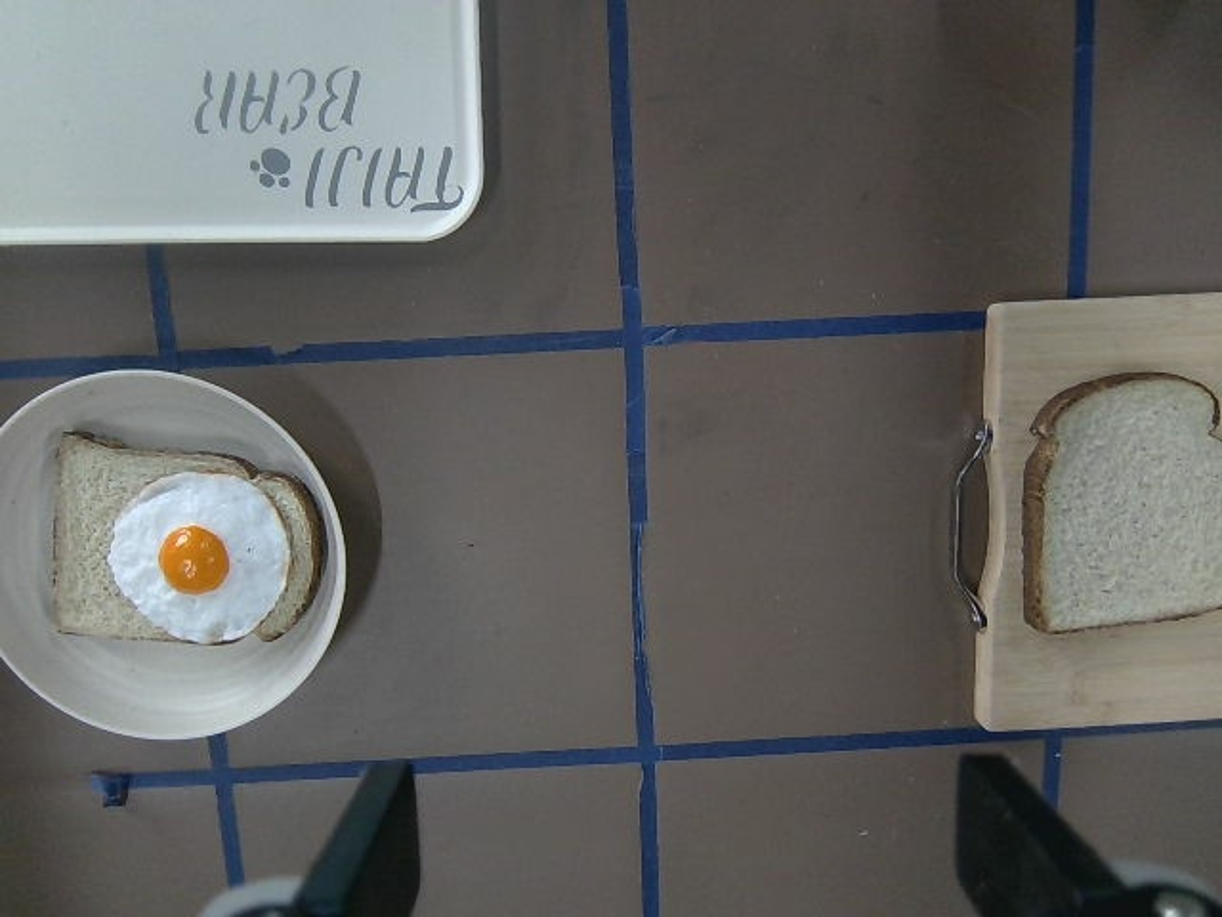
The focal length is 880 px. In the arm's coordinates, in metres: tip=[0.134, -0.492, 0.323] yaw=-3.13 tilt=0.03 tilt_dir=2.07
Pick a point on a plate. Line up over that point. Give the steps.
Plate: pixel (146, 688)
Where the gripper would land: (630, 493)
Offset right in the picture: about -0.268 m
Offset up in the picture: about -0.104 m
Picture right, in the arm's axes = (cos(yaw), sin(yaw)) = (cos(-3.13), sin(-3.13)) = (-1.000, -0.012)
Picture up, in the arm's axes = (-sin(yaw), cos(yaw)) = (0.012, -1.000)
Move = offset right * picture right + offset up * picture up = -0.268 * (-1.000, -0.012) + (-0.104) * (0.012, -1.000) = (0.267, 0.107) m
Goal = tip + move = (0.134, -0.492) + (0.267, 0.107) = (0.401, -0.385) m
Length of the move = sqrt(0.267^2 + 0.107^2) = 0.288 m
Already lined up (within 0.02 m)? 0.288 >= 0.02, so no
